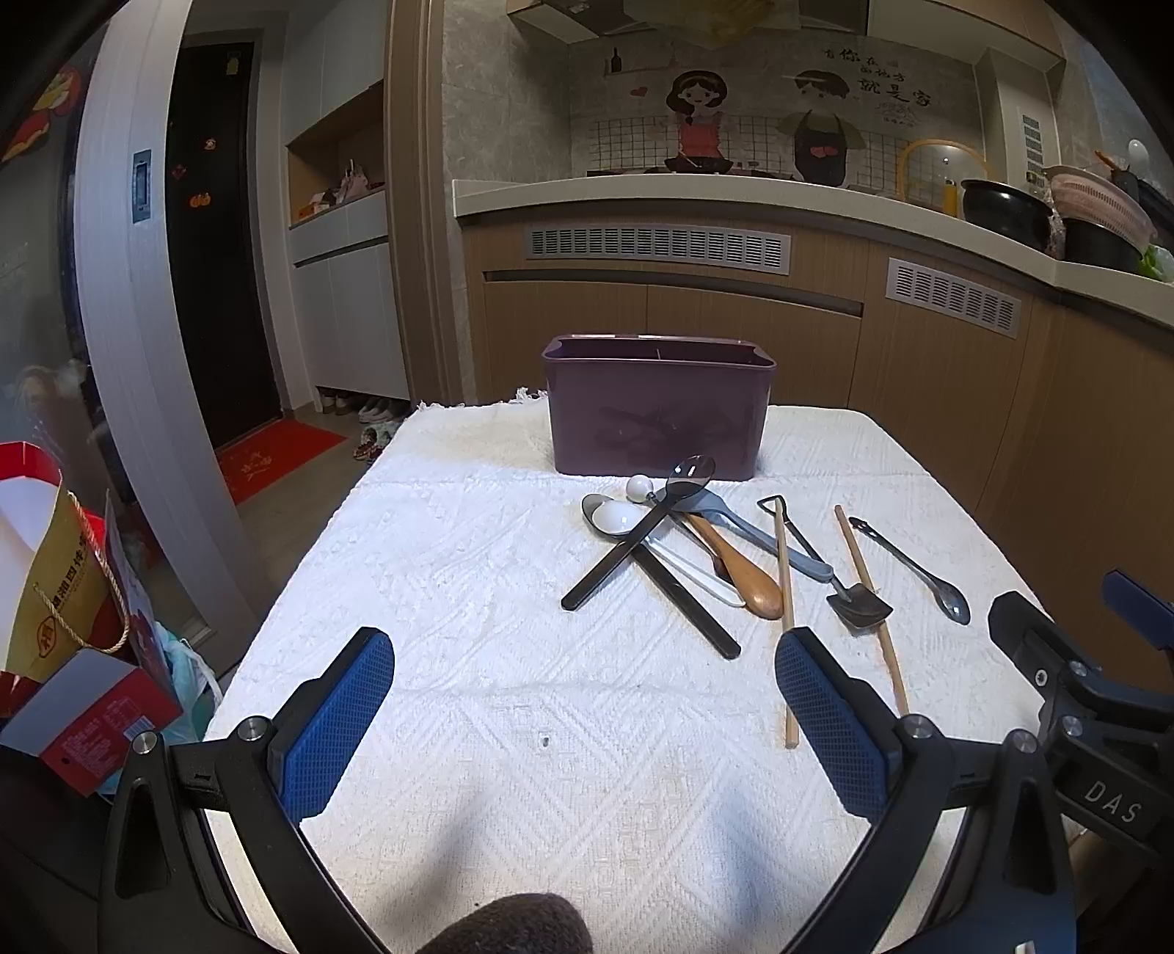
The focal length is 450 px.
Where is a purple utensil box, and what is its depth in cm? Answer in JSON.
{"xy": [633, 402], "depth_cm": 35.4}
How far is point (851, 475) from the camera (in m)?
0.389
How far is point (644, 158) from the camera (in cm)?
117.6
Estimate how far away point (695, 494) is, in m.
0.332
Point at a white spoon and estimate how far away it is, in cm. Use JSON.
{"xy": [613, 518], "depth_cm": 32.7}
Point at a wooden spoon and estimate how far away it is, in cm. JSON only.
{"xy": [764, 597], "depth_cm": 25.7}
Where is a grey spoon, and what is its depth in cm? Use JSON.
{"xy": [947, 594], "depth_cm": 24.3}
